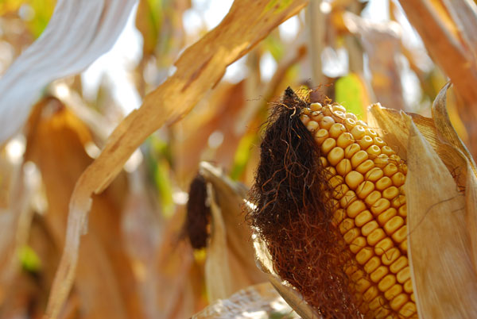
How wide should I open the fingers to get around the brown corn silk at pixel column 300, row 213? 1.5 inches
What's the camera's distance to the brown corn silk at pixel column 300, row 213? 12.7 inches
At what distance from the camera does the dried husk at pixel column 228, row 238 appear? 18.0 inches
